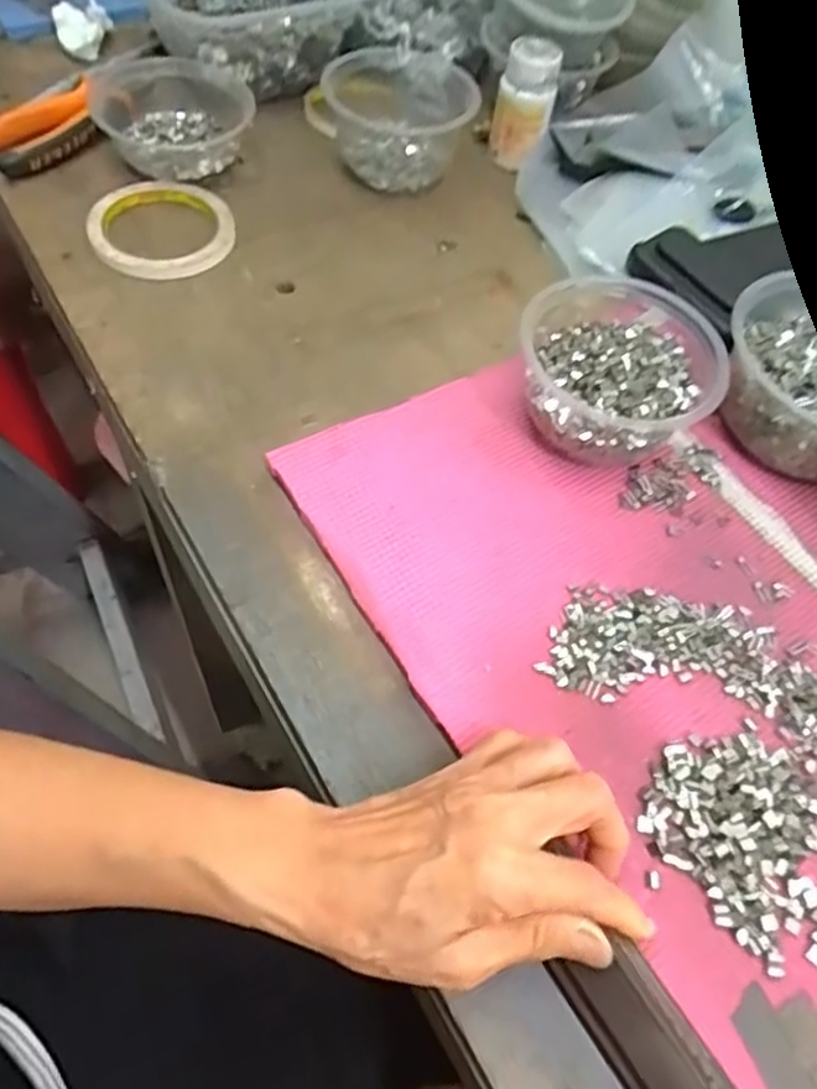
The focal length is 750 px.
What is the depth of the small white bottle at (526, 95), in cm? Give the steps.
Endpoints: (538, 37), (511, 171)
Actual size: about 10.9 cm
Size in the image = sqrt((538 - 511)^2 + (171 - 37)^2) = 137 px
Distance from the camera = focal length * actual size / size in the image = 750 * 10.9 / 137 = 59.7 cm
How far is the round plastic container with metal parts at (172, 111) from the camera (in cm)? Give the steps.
Endpoints: (88, 108), (256, 108)
Actual size: about 12.7 cm
Size in the image = 256 - 88 = 168 px
Distance from the camera = focal length * actual size / size in the image = 750 * 12.7 / 168 = 56.7 cm
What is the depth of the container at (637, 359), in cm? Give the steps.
Endpoints: (523, 371), (729, 371)
Actual size: about 12.3 cm
Size in the image = 729 - 523 = 206 px
Distance from the camera = focal length * actual size / size in the image = 750 * 12.3 / 206 = 44.8 cm
